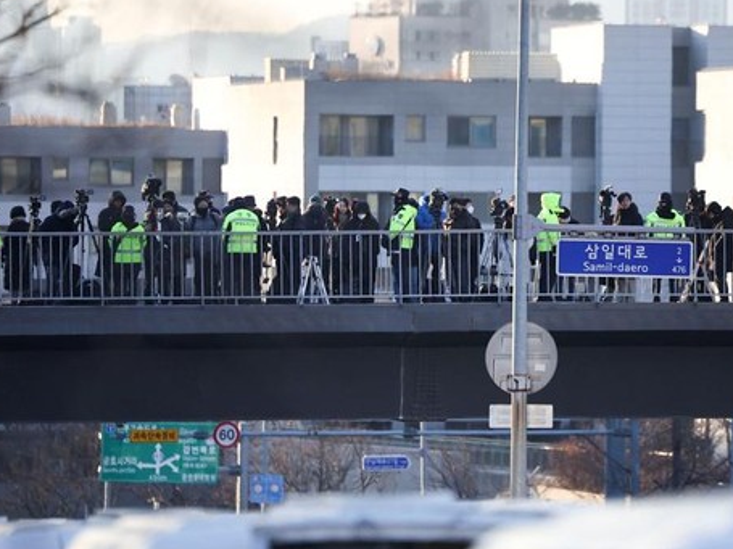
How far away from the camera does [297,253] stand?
32.8 m

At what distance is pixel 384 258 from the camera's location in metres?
33.0

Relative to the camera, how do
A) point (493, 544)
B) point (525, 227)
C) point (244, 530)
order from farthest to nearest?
point (525, 227), point (244, 530), point (493, 544)

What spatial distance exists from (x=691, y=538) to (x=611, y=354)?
29611 millimetres

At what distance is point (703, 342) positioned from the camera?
33.8 metres

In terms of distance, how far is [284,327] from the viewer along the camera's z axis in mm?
32418

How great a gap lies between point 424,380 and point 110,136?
18.5m

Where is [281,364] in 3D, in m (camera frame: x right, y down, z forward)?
(-1.09, 1.15, 33.54)

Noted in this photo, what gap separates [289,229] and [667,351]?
16.8 ft

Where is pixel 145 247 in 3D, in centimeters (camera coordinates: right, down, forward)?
(-273, -34, 3268)

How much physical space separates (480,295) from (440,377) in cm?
126

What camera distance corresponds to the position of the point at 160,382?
33.3 metres

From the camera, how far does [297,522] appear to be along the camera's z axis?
24.5ft

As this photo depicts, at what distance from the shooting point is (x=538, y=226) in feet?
105

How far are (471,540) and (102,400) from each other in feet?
84.8

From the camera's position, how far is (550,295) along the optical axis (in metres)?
33.6

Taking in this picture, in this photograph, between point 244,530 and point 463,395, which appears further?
point 463,395

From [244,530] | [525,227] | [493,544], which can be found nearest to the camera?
[493,544]

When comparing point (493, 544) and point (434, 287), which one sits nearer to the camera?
point (493, 544)

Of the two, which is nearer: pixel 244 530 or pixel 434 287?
pixel 244 530

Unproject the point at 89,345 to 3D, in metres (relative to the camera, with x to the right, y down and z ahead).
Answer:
(-3.44, 0.88, 32.75)

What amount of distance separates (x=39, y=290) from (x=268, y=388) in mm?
3259

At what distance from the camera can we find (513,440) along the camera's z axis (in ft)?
105
